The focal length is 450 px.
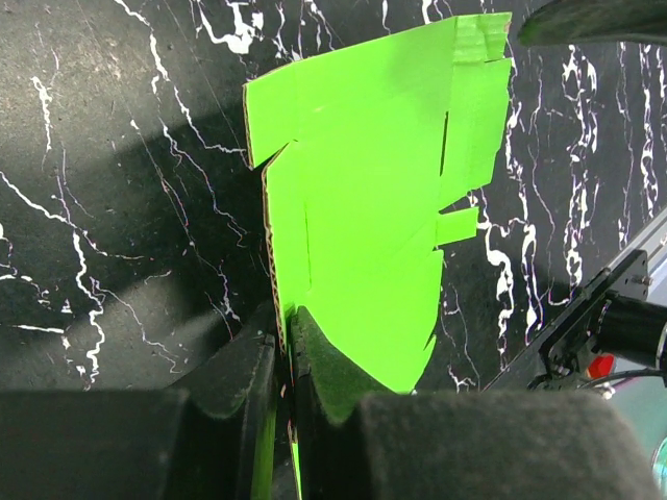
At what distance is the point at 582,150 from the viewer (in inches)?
16.54

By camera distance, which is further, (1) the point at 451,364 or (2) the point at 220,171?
(1) the point at 451,364

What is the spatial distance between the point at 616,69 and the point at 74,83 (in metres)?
0.45

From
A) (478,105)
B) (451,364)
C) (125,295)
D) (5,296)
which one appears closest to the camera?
(5,296)

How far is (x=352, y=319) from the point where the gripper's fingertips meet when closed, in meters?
0.06

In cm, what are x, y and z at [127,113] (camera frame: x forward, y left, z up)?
(18.4, 8.7, 5.8)

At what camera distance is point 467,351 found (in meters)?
0.37

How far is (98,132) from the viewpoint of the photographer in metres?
0.18

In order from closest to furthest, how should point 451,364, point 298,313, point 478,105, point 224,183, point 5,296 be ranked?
point 298,313
point 5,296
point 224,183
point 478,105
point 451,364

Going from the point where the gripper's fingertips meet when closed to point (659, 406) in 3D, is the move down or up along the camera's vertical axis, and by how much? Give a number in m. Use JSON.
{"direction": "down", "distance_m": 0.203}

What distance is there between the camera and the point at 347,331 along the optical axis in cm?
19.9

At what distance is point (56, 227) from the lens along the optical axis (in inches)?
6.84

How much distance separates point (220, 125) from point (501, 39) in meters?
0.14

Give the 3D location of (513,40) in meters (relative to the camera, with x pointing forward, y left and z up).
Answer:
(0.334, -0.127, 0.150)

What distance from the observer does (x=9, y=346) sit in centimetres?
17.0

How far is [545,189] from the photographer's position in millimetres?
394

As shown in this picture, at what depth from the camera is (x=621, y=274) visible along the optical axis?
504mm

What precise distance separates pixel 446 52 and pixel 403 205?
0.235 ft

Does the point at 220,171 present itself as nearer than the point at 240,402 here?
No

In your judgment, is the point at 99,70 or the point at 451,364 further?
the point at 451,364

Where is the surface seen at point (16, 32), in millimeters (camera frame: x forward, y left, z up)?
(155, 117, 80)

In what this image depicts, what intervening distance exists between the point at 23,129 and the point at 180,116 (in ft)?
0.21

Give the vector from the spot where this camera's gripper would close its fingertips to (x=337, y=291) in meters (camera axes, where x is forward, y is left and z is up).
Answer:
(0.033, -0.018, 0.003)

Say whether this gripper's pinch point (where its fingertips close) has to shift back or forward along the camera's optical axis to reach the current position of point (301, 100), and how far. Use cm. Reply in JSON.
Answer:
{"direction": "back", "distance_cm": 1.8}

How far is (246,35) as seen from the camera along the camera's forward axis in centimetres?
21.1

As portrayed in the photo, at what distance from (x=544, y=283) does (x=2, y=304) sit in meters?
0.41

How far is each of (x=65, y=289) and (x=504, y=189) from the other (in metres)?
0.31
